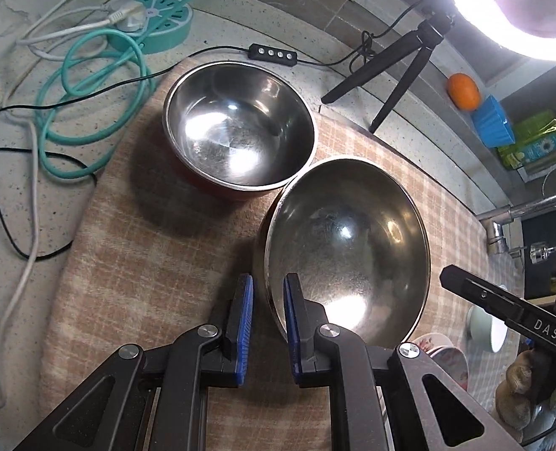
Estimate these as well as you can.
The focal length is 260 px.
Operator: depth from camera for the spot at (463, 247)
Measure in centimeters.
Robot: 34.5 centimeters.
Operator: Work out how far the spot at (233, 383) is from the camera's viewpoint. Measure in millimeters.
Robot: 67 millimeters.
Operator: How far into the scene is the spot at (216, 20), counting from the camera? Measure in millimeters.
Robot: 287 millimeters.
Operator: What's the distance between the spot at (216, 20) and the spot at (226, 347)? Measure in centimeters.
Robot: 41.1 centimeters.
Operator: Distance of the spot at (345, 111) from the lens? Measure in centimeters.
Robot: 33.7 centimeters.
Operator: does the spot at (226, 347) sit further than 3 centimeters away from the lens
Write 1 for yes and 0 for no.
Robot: 1
